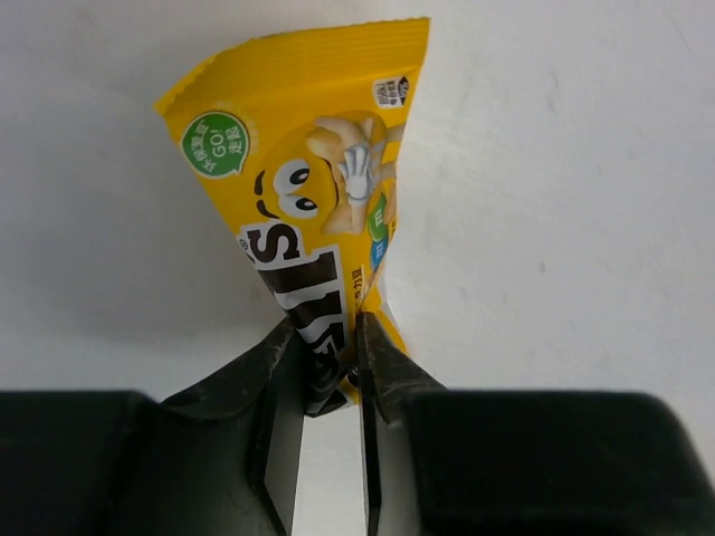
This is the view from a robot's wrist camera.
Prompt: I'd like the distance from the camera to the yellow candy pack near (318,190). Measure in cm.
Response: 10cm

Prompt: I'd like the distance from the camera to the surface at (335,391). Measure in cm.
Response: 14cm

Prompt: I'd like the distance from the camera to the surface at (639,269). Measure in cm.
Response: 19cm

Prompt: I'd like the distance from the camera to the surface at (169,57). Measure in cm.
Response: 12cm

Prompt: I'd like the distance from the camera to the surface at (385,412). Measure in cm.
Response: 7cm

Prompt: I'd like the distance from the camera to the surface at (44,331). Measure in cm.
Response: 14cm

